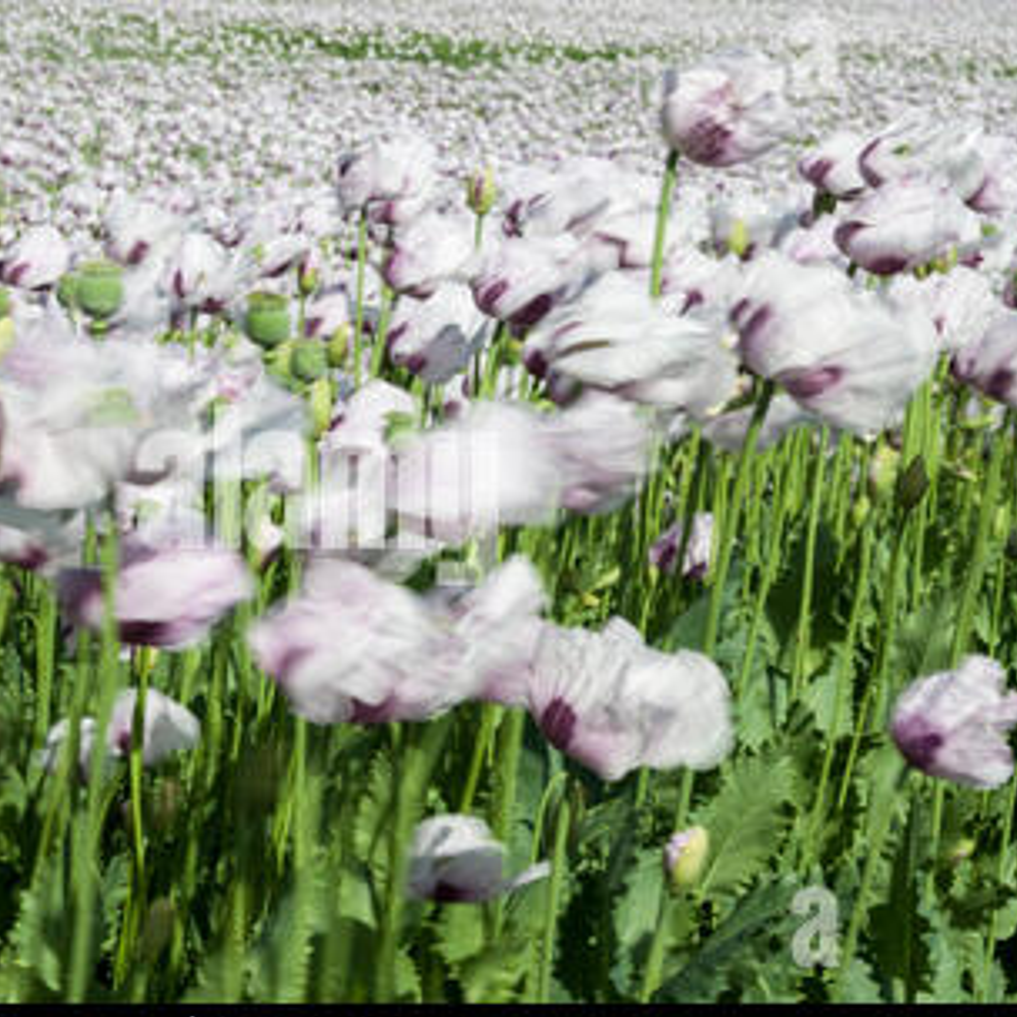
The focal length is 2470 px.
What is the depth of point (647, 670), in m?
0.946
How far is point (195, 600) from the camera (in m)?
0.859
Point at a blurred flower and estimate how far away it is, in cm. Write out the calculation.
Position in the image: (627, 700)
Edges: (533, 674), (734, 737)
Size in the image = √((734 - 533)² + (737 - 674)²) = 211 px
Physical size ≈ 8.1 cm
Depth = focal length × physical size / size in the image = 2470 × 8.1 / 211 = 94.8 cm
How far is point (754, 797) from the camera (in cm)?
127.7
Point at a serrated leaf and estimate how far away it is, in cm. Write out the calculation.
Position in the image: (744, 821)
Edges: (714, 894), (771, 761)
Size in the image = √((771 - 714)² + (894 - 761)²) = 145 px
Physical size ≈ 7.5 cm
Depth = focal length × physical size / size in the image = 2470 × 7.5 / 145 = 127.8 cm
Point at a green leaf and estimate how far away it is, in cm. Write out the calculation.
Position in the image: (727, 945)
Edges: (674, 1001), (791, 881)
Size in the image = √((791 - 674)² + (1001 - 881)²) = 168 px
Physical size ≈ 7.6 cm
Depth = focal length × physical size / size in the image = 2470 × 7.6 / 168 = 111.7 cm
